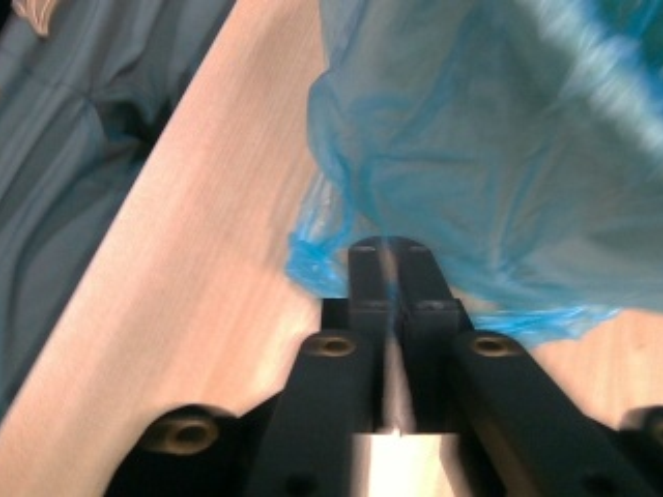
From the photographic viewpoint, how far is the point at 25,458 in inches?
8.75

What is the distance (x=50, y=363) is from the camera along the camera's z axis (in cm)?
23.2

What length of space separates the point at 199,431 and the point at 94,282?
0.690 feet

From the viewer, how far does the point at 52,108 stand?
0.321 meters

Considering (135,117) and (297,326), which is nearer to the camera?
(297,326)

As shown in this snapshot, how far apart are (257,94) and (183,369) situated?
0.170m

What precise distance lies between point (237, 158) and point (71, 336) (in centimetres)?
13.2

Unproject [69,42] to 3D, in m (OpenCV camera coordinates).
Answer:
(-0.184, -0.145, 0.322)

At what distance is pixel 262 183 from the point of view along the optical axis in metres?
0.274

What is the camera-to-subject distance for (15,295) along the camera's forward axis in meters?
0.315

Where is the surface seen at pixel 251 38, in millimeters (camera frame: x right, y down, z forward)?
(-51, -136, 291)

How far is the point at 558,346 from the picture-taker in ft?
0.976

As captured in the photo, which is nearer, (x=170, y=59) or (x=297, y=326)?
(x=297, y=326)

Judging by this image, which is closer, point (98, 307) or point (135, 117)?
point (98, 307)

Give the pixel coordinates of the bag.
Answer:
(535,187)

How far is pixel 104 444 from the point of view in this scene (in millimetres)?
230

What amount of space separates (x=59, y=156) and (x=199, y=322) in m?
0.178

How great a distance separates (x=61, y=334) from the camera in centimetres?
23.5
